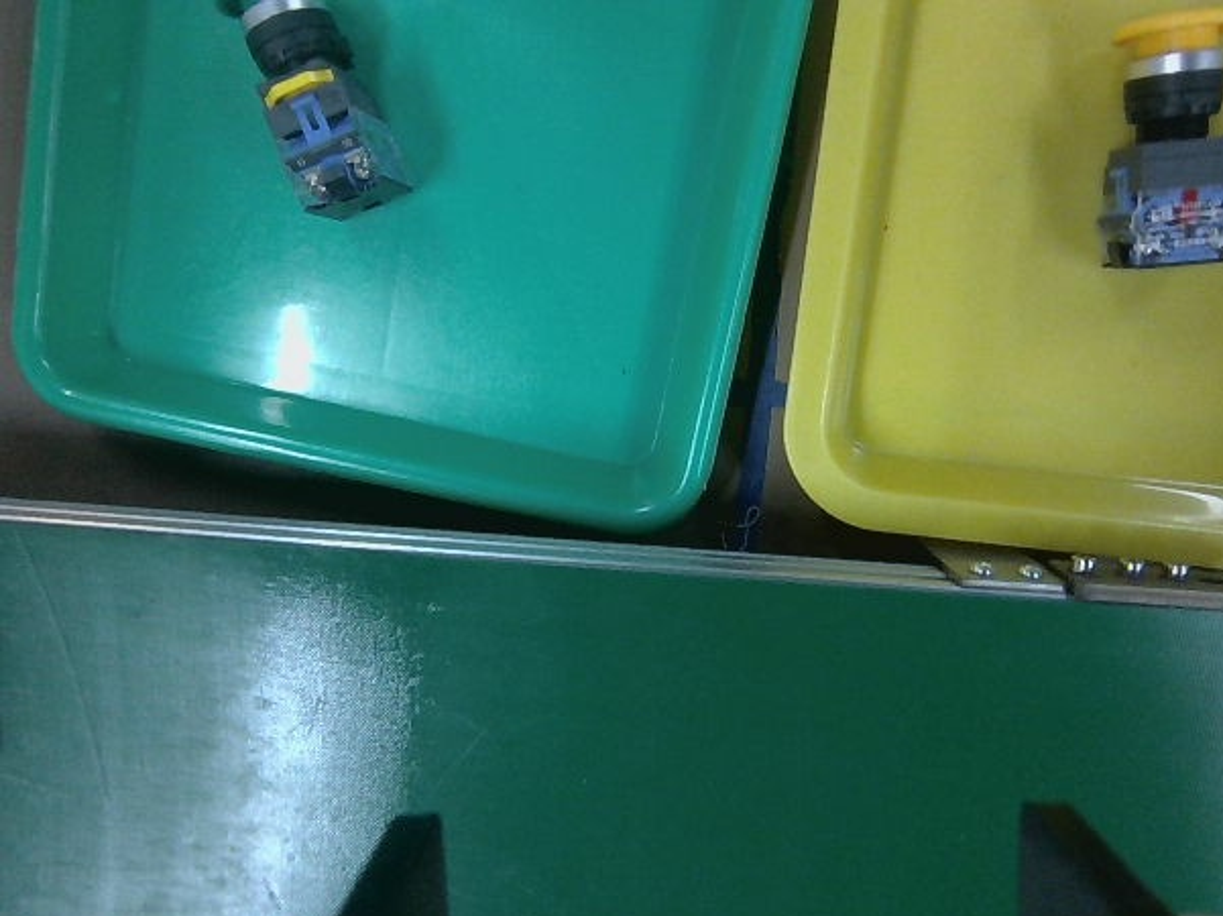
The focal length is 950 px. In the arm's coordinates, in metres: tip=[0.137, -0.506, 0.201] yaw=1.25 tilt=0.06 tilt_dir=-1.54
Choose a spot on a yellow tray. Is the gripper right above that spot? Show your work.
Yellow tray: at (916, 446)
Where the gripper would land: (718, 618)
Error right in the picture ≈ 0.073 m
Error up in the picture ≈ 0.045 m
Picture right, in the arm's axes = (cos(yaw), sin(yaw)) = (cos(1.25), sin(1.25)) = (0.315, 0.949)
Picture up, in the arm's axes = (-sin(yaw), cos(yaw)) = (-0.949, 0.315)
Move = error right × picture right + error up × picture up = 0.073 × (0.315, 0.949) + 0.045 × (-0.949, 0.315) = (-0.020, 0.083) m
Target = tip + move = (0.137, -0.506) + (-0.020, 0.083) = (0.117, -0.423) m
Length of the move = √((-0.020)² + 0.083²) = 0.085 m
Lined up (within 0.02 m)? 0.085 ≥ 0.02, so no
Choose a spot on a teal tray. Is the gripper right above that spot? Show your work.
Teal tray: at (611, 438)
Where the gripper would land: (718, 618)
Error right in the picture ≈ -0.038 m
Error up in the picture ≈ 0.052 m
Picture right, in the arm's axes = (cos(yaw), sin(yaw)) = (cos(1.25), sin(1.25)) = (0.315, 0.949)
Picture up, in the arm's axes = (-sin(yaw), cos(yaw)) = (-0.949, 0.315)
Move = error right × picture right + error up × picture up = -0.038 × (0.315, 0.949) + 0.052 × (-0.949, 0.315) = (-0.061, -0.020) m
Target = tip + move = (0.137, -0.506) + (-0.061, -0.020) = (0.076, -0.526) m
Length of the move = √((-0.061)² + (-0.020)²) = 0.064 m
Lined up (within 0.02 m)? 0.064 ≥ 0.02, so no
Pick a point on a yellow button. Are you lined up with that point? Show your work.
Yellow button: at (1177, 176)
Where the gripper would land: (718, 618)
Error right in the picture ≈ 0.148 m
Error up in the picture ≈ 0.134 m
Picture right, in the arm's axes = (cos(yaw), sin(yaw)) = (cos(1.25), sin(1.25)) = (0.315, 0.949)
Picture up, in the arm's axes = (-sin(yaw), cos(yaw)) = (-0.949, 0.315)
Move = error right × picture right + error up × picture up = 0.148 × (0.315, 0.949) + 0.134 × (-0.949, 0.315) = (-0.081, 0.183) m
Target = tip + move = (0.137, -0.506) + (-0.081, 0.183) = (0.056, -0.323) m
Length of the move = √((-0.081)² + 0.183²) = 0.200 m
Lined up (within 0.02 m)? 0.200 ≥ 0.02, so no
